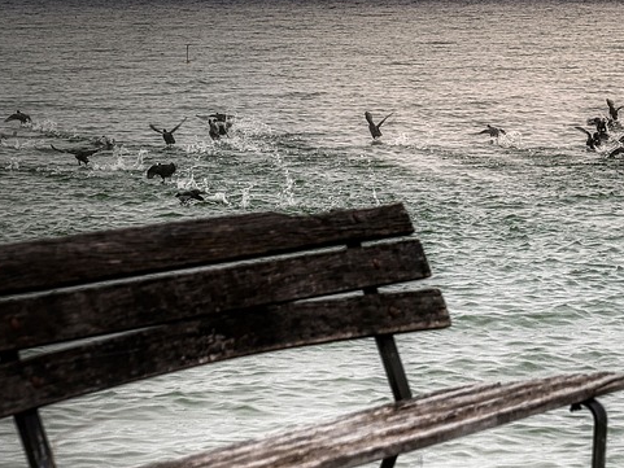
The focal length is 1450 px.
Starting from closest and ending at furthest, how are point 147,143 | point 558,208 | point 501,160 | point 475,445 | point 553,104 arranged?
point 475,445 < point 558,208 < point 501,160 < point 147,143 < point 553,104

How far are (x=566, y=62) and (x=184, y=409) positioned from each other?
56.2 m

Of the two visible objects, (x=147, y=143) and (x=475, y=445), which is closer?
(x=475, y=445)

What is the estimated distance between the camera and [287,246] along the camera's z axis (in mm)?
3878

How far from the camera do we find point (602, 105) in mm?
37983

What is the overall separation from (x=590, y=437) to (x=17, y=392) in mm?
5882

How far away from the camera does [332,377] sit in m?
10.2

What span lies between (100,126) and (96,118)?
224 centimetres

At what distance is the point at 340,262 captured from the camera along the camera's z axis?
403 cm

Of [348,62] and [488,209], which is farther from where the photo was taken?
[348,62]

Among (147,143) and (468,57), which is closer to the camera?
(147,143)

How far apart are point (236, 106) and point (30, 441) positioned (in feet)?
123

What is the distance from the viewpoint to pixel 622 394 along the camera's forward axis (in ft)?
30.6

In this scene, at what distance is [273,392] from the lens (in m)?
9.95

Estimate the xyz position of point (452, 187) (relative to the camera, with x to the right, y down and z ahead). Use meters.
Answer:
(2.04, -0.68, 21.18)

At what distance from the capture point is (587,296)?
12.9m

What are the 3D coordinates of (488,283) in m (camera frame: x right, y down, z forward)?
(1.66, 0.47, 13.66)

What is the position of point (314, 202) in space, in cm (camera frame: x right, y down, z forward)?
(4, -44, 2057)

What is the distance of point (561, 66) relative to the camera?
60.7 metres

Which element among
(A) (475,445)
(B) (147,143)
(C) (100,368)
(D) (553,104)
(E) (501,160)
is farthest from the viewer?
(D) (553,104)

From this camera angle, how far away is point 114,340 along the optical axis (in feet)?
11.7

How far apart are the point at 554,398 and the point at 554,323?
8.53m

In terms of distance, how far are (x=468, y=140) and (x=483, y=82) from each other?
71.5 feet
